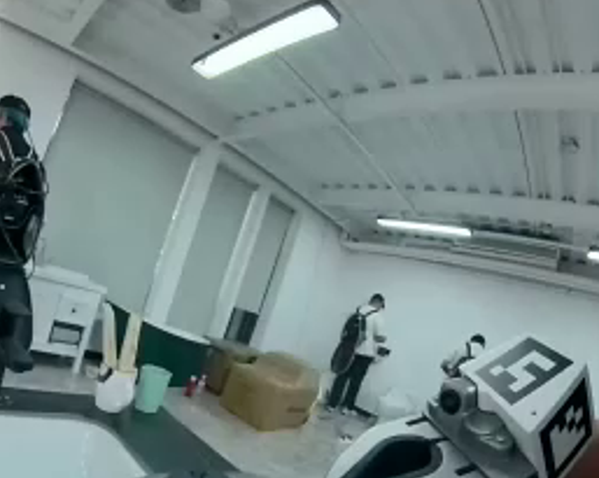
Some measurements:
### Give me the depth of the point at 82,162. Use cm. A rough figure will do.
287 cm.

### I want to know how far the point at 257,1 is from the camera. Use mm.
2154 mm.

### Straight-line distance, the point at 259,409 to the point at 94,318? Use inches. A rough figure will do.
67 in.

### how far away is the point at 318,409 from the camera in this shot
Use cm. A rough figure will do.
394 cm.

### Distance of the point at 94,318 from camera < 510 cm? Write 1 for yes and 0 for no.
1

